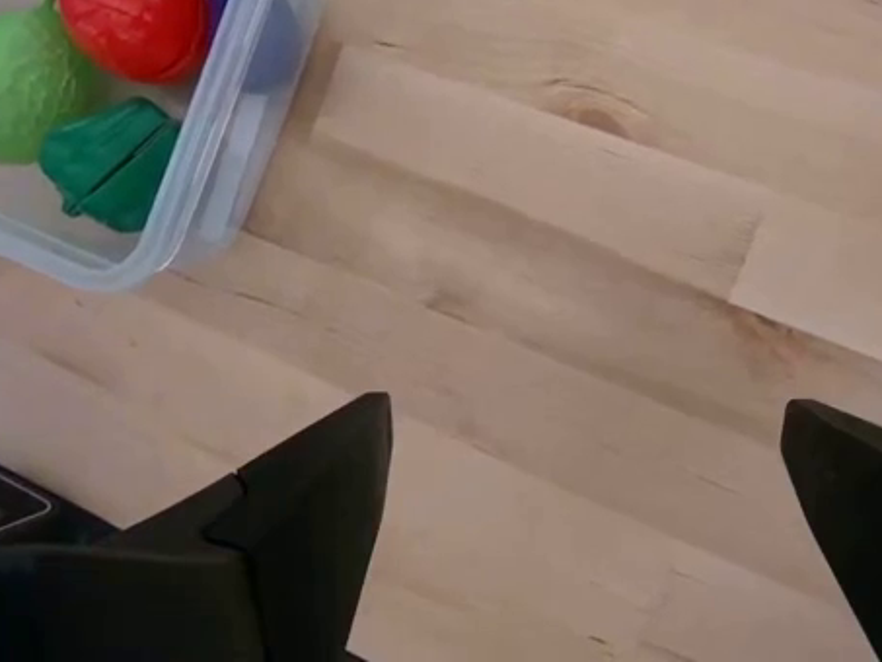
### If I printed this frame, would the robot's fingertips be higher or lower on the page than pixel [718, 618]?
Higher.

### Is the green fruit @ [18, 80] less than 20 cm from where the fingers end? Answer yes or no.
No.

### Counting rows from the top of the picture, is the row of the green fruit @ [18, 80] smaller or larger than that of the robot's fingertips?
Smaller.

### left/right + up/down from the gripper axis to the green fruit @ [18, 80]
Left 21.8 cm and up 5.6 cm.

